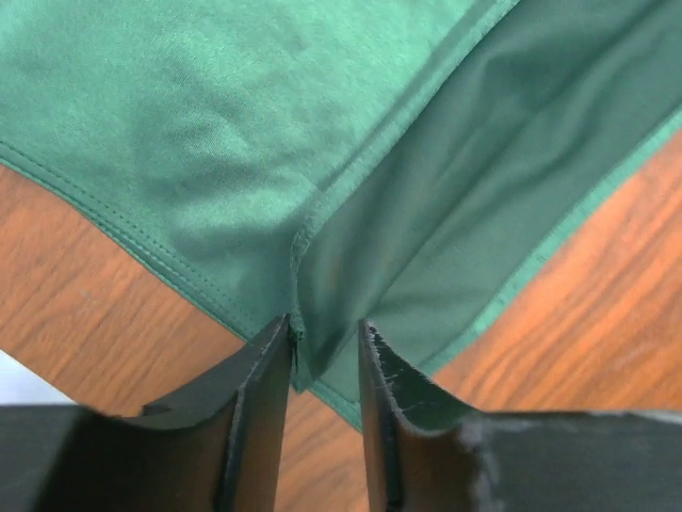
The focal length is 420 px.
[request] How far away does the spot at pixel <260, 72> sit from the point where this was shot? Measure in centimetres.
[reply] ~16.6 centimetres
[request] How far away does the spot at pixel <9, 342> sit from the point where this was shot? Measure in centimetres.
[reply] ~17.9 centimetres
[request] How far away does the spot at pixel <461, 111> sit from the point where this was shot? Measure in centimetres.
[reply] ~17.3 centimetres
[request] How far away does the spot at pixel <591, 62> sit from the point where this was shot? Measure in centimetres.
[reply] ~17.5 centimetres
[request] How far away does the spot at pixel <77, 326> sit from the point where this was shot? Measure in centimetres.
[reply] ~18.0 centimetres
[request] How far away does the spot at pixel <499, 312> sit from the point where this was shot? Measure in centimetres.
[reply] ~19.7 centimetres
